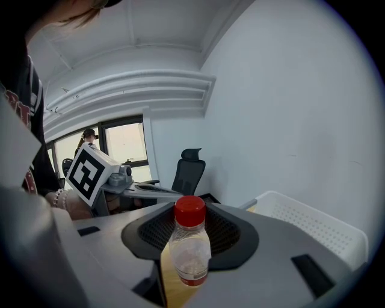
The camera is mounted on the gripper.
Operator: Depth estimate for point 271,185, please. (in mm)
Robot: approximately 605 mm
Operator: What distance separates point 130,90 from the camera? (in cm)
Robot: approximately 96.9 cm
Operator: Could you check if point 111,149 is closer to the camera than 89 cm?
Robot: no
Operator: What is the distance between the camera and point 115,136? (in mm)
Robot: approximately 1355 mm
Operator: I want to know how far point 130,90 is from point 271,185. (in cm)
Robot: approximately 199.3 cm
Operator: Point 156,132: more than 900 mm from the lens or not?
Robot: yes
